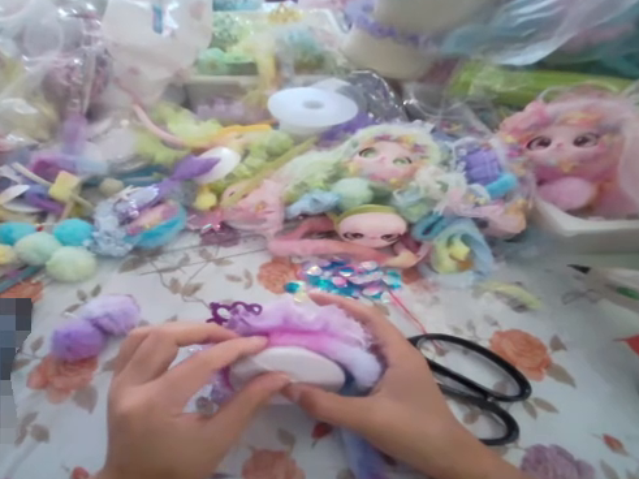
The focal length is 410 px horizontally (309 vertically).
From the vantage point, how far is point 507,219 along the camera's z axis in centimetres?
37.0

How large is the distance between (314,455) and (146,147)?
0.401 metres

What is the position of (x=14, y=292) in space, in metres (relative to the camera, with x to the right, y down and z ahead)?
(-0.260, 0.058, 0.306)

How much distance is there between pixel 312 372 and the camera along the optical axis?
229mm

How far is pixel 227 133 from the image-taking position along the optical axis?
0.419m

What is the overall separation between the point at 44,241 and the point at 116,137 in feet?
0.637

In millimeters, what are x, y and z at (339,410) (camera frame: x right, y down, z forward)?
(10, 121, 212)

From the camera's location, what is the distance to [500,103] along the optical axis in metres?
0.488

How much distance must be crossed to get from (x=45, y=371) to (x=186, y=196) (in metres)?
0.240

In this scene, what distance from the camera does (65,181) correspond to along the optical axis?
37.1cm

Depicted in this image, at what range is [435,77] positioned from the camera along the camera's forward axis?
0.576 metres

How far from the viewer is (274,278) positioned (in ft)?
1.205

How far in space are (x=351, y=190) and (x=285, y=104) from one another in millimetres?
158

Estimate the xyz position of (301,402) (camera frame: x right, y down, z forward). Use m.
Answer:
(-0.010, 0.122, 0.221)

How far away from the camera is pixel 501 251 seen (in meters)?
0.420

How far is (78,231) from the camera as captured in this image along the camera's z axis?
335 millimetres

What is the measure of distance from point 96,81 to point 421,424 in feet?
1.780

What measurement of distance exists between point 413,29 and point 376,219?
0.303 meters
